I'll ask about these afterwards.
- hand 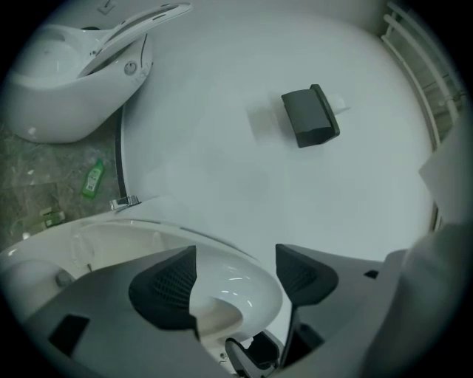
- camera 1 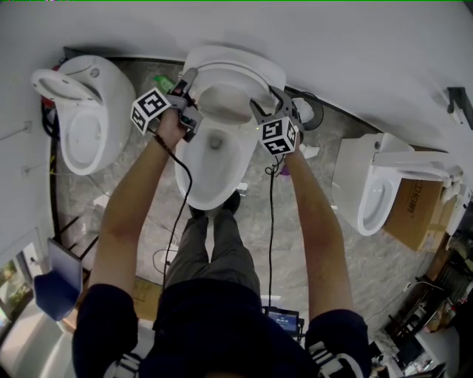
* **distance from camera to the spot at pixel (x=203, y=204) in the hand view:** 436 millimeters
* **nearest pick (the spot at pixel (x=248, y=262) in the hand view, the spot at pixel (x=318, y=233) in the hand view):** the spot at pixel (x=248, y=262) in the hand view
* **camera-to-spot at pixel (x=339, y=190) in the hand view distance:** 337 millimeters
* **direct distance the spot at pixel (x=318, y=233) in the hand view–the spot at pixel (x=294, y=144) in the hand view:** 356 millimeters
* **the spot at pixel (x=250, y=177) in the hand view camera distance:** 395 millimeters
